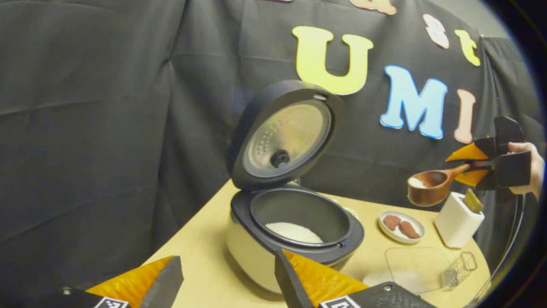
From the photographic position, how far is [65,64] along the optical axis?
337 mm

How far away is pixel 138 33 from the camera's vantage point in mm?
574

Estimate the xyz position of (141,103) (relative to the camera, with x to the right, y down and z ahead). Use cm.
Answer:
(-51.5, -23.4, 70.1)

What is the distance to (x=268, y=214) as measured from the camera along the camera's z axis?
0.480 metres

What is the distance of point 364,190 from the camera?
918 mm

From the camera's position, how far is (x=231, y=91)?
2.885ft

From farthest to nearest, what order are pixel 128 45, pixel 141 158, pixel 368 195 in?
pixel 368 195 > pixel 141 158 > pixel 128 45

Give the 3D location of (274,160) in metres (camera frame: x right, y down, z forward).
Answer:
(0.002, 0.017, 0.467)

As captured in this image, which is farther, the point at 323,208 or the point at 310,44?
the point at 310,44

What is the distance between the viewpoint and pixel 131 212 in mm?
729

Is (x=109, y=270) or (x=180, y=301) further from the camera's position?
(x=109, y=270)

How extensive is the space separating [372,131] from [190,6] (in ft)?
3.548

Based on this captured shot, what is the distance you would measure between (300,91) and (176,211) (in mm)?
1050

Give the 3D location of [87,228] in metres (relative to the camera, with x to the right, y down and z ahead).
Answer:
(-0.664, 0.320, 0.505)

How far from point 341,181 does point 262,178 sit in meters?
0.575

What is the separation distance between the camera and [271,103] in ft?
1.062

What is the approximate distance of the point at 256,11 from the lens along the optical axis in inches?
30.62

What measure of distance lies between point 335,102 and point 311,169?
55.9 cm

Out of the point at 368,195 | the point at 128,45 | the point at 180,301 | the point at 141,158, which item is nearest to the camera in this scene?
the point at 180,301

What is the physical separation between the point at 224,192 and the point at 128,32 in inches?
31.88

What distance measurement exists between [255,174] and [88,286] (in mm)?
926

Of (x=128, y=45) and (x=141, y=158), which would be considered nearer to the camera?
(x=128, y=45)

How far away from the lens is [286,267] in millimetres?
116
